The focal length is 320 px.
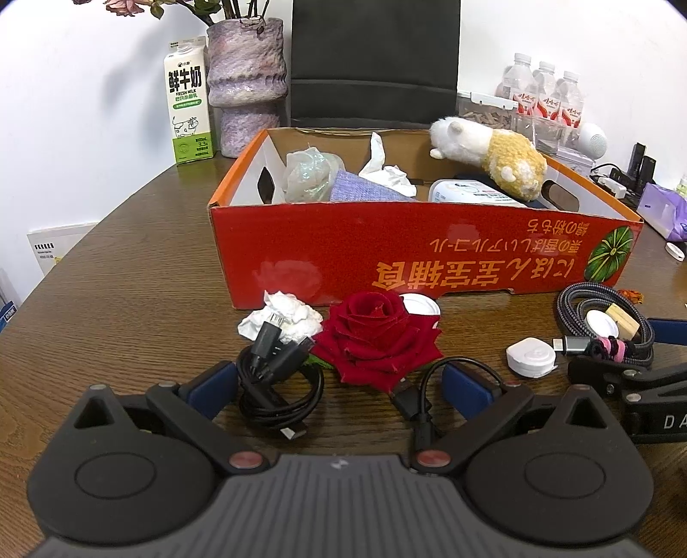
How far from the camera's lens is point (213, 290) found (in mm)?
216

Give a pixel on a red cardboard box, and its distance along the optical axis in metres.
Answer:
(430, 249), 0.176 metres

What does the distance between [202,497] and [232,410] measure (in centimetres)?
10.3

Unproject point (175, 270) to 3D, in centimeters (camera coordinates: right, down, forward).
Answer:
(-13.4, -1.4, 23.6)

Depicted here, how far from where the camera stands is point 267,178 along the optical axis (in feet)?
0.89

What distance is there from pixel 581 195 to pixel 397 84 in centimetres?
31.2

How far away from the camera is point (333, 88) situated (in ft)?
1.38

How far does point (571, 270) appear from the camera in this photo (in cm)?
19.8

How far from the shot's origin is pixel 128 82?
473 millimetres

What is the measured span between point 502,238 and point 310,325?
124mm

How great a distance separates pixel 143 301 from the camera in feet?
0.68

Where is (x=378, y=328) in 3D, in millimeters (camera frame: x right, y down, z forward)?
(17, 18, 141)

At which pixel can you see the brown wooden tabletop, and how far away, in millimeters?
(129,275), 231 millimeters

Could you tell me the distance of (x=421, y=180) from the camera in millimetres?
379

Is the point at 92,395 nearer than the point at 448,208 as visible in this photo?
Yes

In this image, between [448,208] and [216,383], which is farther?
[448,208]

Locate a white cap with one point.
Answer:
[421, 305]

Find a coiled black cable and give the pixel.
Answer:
(275,386)

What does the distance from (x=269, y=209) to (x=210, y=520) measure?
0.14 m

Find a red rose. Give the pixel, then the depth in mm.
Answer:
(378, 339), 139 mm

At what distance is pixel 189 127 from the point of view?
46.5 centimetres

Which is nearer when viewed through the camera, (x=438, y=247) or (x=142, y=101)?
(x=438, y=247)
